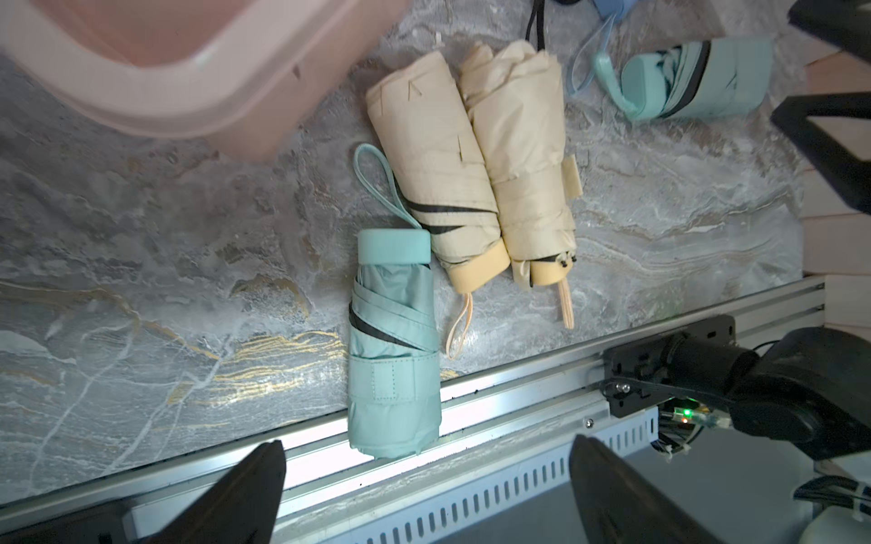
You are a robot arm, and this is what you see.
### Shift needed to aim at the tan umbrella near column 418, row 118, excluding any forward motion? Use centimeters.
left by 0.6 cm, up by 8.6 cm

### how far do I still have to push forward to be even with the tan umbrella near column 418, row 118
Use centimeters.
about 15.8 cm

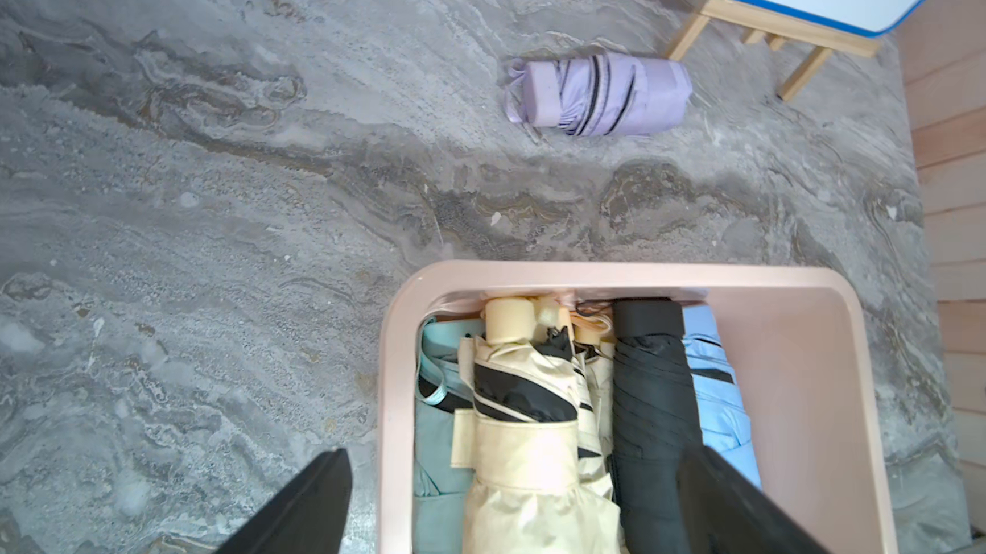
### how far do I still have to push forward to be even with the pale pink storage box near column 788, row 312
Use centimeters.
about 15.3 cm

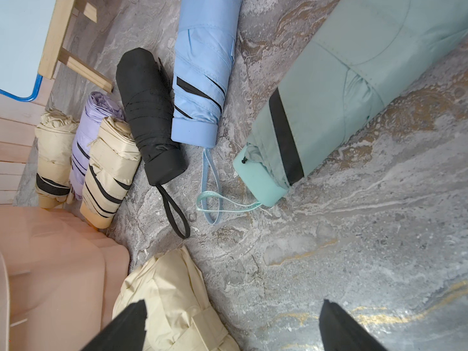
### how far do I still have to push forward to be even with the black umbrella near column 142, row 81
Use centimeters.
about 21.9 cm

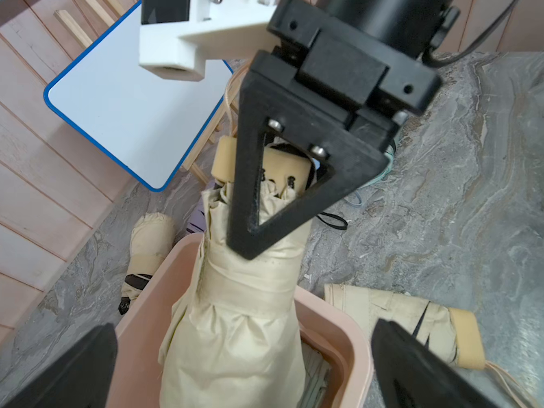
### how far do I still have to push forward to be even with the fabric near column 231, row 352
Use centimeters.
about 1.8 cm

